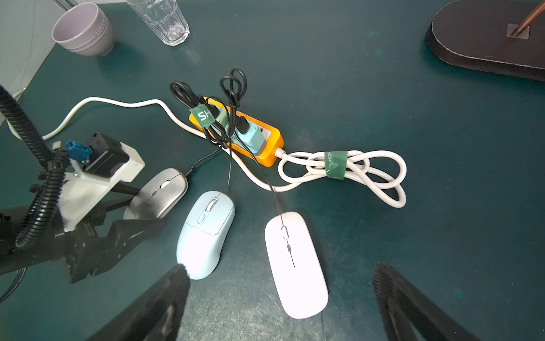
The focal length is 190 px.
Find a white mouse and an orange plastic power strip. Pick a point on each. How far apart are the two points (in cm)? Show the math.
White mouse: at (298, 275), depth ~ 22.9 cm
Orange plastic power strip: at (265, 158), depth ~ 27.7 cm
Gap in the image plane ~ 13.9 cm
Depth gap = 27.7 - 22.9 = 4.8 cm
Straight-line distance = sqrt(gap in the image plane**2 + depth gap**2) = sqrt(13.9**2 + 4.8**2) = 14.7 cm
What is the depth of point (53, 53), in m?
0.527
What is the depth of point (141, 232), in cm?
26.7
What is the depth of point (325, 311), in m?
0.232
